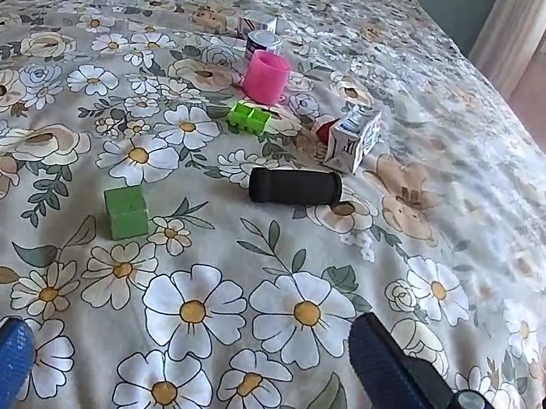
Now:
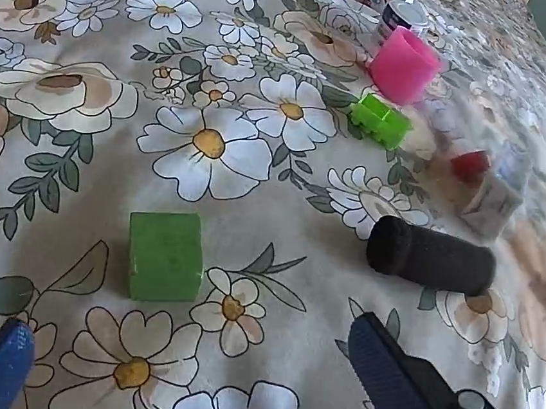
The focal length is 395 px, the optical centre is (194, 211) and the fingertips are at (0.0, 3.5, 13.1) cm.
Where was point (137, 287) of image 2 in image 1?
[116, 229]
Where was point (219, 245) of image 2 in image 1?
[155, 204]
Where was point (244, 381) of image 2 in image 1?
[185, 266]
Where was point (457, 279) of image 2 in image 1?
[313, 194]
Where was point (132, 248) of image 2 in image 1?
[109, 210]
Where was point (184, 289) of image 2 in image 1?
[141, 225]
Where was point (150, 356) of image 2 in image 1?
[130, 260]
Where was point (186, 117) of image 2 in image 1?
[121, 144]
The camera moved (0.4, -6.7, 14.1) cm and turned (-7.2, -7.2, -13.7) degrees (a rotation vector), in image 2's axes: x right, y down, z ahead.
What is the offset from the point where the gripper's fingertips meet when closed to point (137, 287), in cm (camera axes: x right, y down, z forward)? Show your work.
In image 1: (116, 229)
Lens distortion: small
Without the rotation = (116, 229) rotated by (7.2, 7.2, 13.7) degrees = (170, 167)
Parallax in y = 167 - 287 = -120 px
Pixels from centre = 167 - 211 = -44 px
Depth = (focal length · move down - pixels from centre · move ahead) / parallax = (395 · (-6.7) - (-44) · 14.1) / (-120) = (-2646.5 - (-620.4)) / (-120) = -2026.1 / (-120) = 16.9 cm
Right of the camera = (x - centre x) · depth / focal length = (137 - 194) · 16.9 / 395 = -2.4 cm
Down from the camera = (y - centre y) · depth / focal length = (287 - 211) · 16.9 / 395 = 3.3 cm
Offset = (right, down, depth) - fingertips = (-2.4, 3.3, 16.9) - (0.0, 3.5, 13.1) = (-2.4, -0.2, 3.8) cm
Between the fingers? no
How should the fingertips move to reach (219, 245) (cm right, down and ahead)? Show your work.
In image 1: (155, 204)
Lens distortion: small
Without the rotation = (155, 204) rotated by (7.2, 7.2, 13.7) degrees = (213, 151)
Parallax in y = 151 - 245 = -94 px
Pixels from centre = 151 - 211 = -60 px
Depth = (focal length · move down - pixels from centre · move ahead) / parallax = (395 · (-6.7) - (-60) · 14.1) / (-94) = (-2646.5 - (-846)) / (-94) = -1800.5 / (-94) = 19.2 cm
Right of the camera = (x - centre x) · depth / focal length = (219 - 194) · 19.2 / 395 = 1.2 cm
Down from the camera = (y - centre y) · depth / focal length = (245 - 211) · 19.2 / 395 = 1.7 cm
Offset = (right, down, depth) - fingertips = (1.2, 1.7, 19.2) - (0.0, 3.5, 13.1) = (1.2, -1.8, 6.1) cm
Between the fingers? no
